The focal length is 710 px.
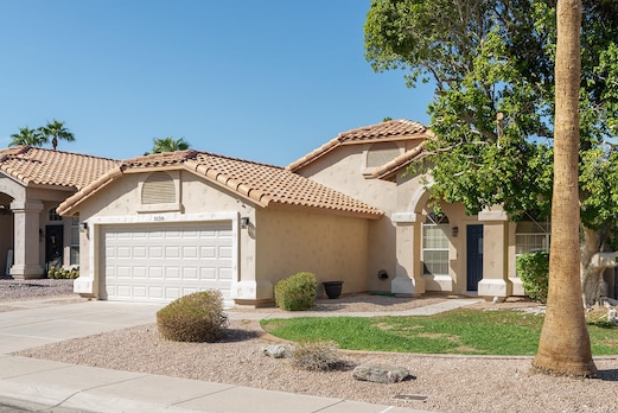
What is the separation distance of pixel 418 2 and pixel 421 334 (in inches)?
299

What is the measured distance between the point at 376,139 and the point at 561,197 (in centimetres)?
1439

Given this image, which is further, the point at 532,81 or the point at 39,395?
the point at 532,81

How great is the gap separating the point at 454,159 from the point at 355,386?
6818 millimetres

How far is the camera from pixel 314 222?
20.3m

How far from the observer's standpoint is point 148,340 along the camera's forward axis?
42.8 ft

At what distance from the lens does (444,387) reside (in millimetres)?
9157

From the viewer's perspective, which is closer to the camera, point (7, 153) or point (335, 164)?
point (335, 164)

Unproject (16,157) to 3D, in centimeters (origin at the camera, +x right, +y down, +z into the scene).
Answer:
(-1258, -211, 3058)

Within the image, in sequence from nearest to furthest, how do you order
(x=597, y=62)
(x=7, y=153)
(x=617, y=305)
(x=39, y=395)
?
(x=39, y=395)
(x=597, y=62)
(x=617, y=305)
(x=7, y=153)

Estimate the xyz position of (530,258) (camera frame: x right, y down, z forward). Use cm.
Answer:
(543, 126, 1741)

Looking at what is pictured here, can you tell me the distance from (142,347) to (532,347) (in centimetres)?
660

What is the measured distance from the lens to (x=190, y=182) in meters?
19.2

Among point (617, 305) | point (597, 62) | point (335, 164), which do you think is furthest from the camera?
point (335, 164)

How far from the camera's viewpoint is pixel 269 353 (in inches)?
443

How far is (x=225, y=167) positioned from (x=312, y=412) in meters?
12.3

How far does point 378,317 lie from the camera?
1586cm

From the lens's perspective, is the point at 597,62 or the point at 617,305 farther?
the point at 617,305

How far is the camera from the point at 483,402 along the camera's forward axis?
8.33 meters

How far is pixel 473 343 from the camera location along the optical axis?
12.2 meters

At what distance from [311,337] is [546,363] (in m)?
4.71

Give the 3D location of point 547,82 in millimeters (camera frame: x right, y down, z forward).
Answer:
(5109, -2656, 15260)

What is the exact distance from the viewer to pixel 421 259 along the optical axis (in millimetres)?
22290
